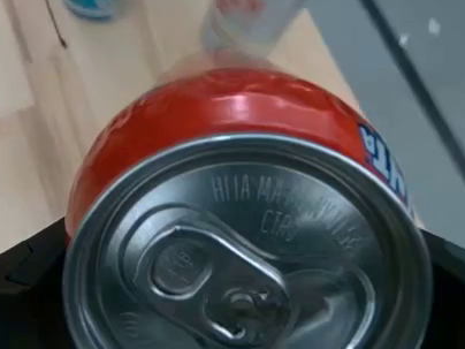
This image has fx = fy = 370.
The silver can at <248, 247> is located 0.043 m from the end effector's fingertips.
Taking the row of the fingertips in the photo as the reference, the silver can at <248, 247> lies below it.
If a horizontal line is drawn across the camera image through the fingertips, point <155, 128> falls above it.
